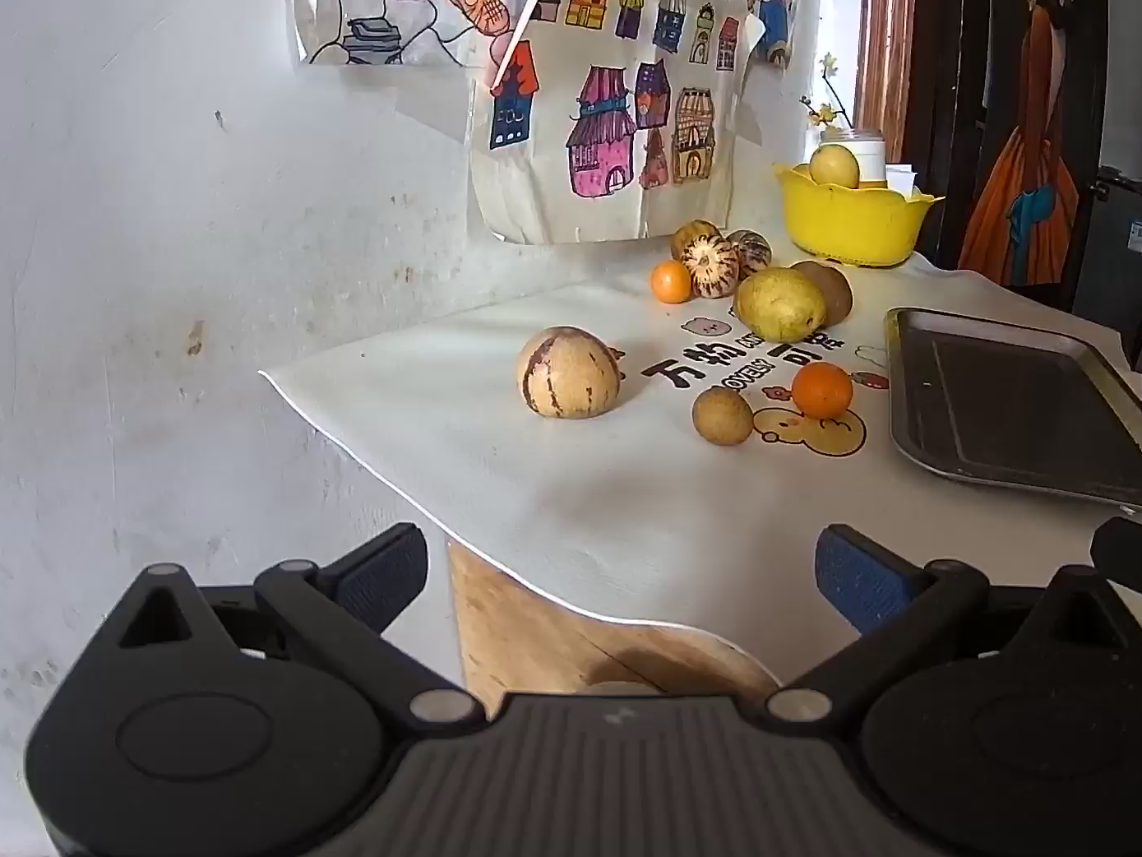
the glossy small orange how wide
0.035 meters
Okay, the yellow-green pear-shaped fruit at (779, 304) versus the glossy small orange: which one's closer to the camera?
The glossy small orange
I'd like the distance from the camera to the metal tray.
0.353 meters
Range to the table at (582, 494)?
0.246 meters
